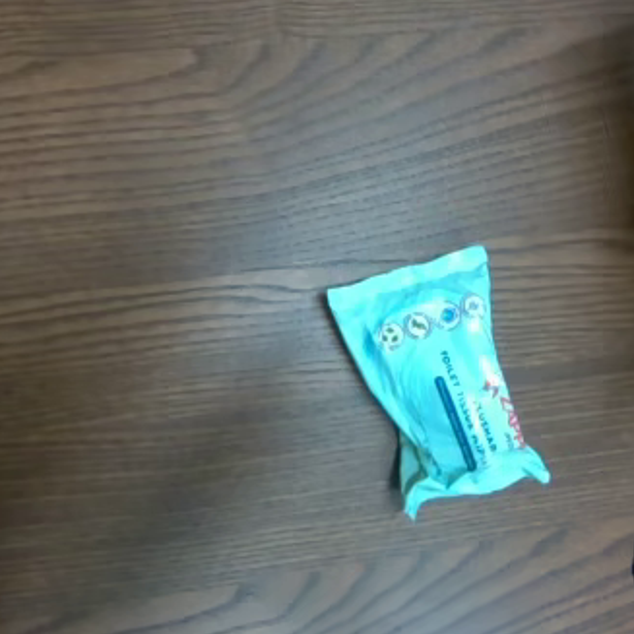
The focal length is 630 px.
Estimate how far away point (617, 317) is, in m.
0.358
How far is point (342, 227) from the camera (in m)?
0.341
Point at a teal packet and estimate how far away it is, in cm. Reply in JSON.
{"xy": [412, 313], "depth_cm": 32.6}
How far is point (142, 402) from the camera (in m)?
0.327
